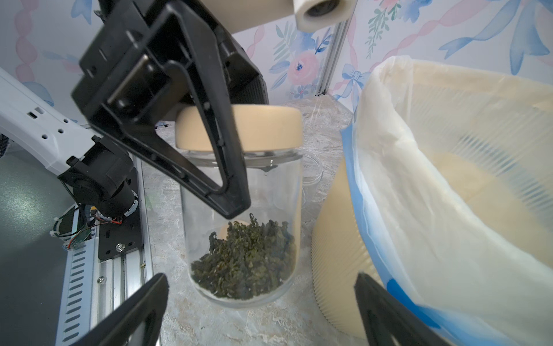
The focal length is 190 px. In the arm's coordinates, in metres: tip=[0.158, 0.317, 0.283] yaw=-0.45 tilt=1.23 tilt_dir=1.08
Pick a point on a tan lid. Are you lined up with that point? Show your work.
Tan lid: at (268, 125)
Going straight down, the gripper lands at: (246, 342)
Gap right in the image ≈ -0.004 m
Gap up in the image ≈ 0.060 m
Image right, in the arm's axes = (cos(yaw), sin(yaw)) = (cos(-0.45), sin(-0.45)) = (0.900, -0.435)
Image up, in the arm's axes = (-sin(yaw), cos(yaw)) = (0.435, 0.900)
Move = gap right * image right + gap up * image up = -0.004 * (0.900, -0.435) + 0.060 * (0.435, 0.900) = (0.022, 0.056) m
Goal = tip + move = (0.158, 0.317) + (0.022, 0.056) = (0.180, 0.373) m
Length of the move = sqrt(0.022^2 + 0.056^2) = 0.060 m
Lined up (within 0.02 m)? 0.060 >= 0.02, so no
